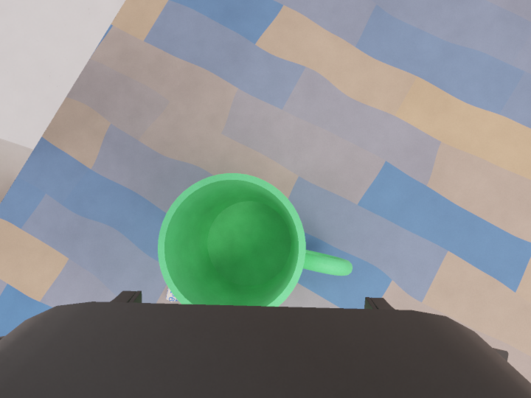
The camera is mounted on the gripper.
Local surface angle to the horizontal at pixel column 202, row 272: 87°
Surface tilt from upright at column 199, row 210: 2°
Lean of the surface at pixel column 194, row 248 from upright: 3°
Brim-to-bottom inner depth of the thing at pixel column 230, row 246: 9.3 cm
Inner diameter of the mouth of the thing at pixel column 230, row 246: 7.9 cm
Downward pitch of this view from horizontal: 83°
